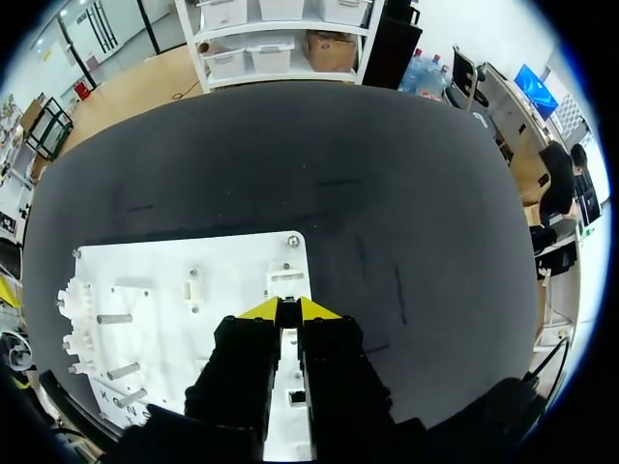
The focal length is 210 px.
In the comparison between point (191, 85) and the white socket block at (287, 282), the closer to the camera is the white socket block at (287, 282).
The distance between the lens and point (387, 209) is 183 mm.
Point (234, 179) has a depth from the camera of 187 mm.
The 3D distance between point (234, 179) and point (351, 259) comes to 130 mm.
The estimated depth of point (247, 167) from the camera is 191 mm.
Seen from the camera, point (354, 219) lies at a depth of 178 mm.
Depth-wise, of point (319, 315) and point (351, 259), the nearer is point (319, 315).
